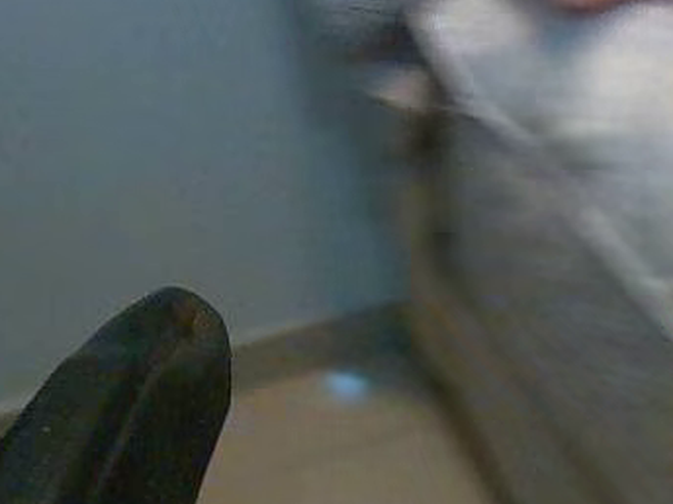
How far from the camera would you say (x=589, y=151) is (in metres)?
0.54

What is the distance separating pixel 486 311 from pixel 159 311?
72.8 centimetres

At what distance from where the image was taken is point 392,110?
869mm

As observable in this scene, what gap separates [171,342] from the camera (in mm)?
84

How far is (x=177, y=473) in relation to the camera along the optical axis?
84 millimetres

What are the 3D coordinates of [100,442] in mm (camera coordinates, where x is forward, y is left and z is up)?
(68, 20, -16)

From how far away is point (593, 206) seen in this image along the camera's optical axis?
51.7 centimetres

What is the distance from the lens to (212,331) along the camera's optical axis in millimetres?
96

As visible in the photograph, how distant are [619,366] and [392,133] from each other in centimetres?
50.0

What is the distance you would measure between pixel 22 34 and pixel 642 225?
2.470 feet

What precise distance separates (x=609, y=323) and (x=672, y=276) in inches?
3.10

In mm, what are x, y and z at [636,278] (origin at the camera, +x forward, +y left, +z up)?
(466, -181, -16)

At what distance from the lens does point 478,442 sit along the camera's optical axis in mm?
1017

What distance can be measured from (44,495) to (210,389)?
33mm

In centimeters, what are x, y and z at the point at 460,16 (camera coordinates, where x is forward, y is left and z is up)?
(76.4, -12.1, 22.8)

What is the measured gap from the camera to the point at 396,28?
2.779 feet

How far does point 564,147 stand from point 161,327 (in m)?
0.52

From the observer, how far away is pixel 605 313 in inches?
20.15
